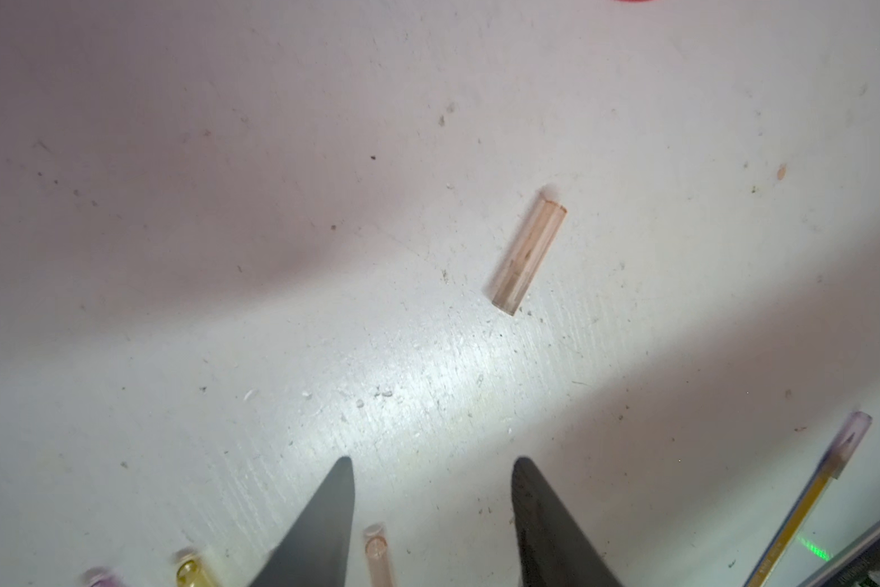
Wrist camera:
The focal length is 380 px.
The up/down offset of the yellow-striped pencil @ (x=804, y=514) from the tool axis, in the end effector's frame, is 7.3in down.
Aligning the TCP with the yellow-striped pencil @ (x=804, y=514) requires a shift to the right.
